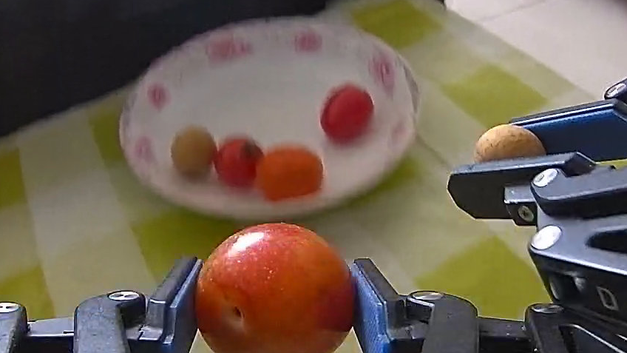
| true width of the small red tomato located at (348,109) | 28 mm |
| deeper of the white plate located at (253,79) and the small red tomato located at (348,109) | the white plate |
